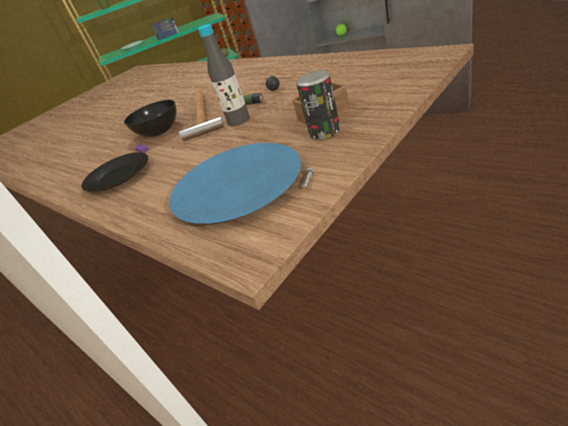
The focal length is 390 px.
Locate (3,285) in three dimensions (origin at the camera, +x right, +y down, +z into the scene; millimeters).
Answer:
(-1485, 382, 2054)

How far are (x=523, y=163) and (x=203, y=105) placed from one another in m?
1.396

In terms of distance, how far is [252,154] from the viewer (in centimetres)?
80.2

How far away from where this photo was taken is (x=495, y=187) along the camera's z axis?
1612 mm

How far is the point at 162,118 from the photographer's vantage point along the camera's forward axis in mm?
1020

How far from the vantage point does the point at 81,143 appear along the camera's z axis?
1.204m

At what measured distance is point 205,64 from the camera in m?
1.569

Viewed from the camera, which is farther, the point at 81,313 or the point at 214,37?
the point at 214,37

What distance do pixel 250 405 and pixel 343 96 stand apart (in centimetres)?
91.6

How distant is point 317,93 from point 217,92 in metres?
0.310

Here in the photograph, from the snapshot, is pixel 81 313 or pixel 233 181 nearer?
pixel 81 313

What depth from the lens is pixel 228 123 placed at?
98.0 centimetres

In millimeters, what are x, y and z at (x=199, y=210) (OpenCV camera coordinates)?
(-150, -4, 689)

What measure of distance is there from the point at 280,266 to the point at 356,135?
0.356m

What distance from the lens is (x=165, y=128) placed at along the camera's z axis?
3.450ft

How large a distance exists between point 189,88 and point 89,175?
56.4 centimetres

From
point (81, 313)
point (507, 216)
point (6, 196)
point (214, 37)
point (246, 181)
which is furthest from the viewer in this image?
point (507, 216)

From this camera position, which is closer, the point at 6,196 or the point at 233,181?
the point at 6,196

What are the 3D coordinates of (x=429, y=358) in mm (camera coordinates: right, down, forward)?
(421, 423, 1124)

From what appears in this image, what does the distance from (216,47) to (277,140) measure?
0.260 meters

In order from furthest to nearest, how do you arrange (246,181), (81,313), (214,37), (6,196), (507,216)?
(507,216) → (214,37) → (246,181) → (81,313) → (6,196)

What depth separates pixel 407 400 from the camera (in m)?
1.050

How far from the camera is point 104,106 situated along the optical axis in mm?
1486
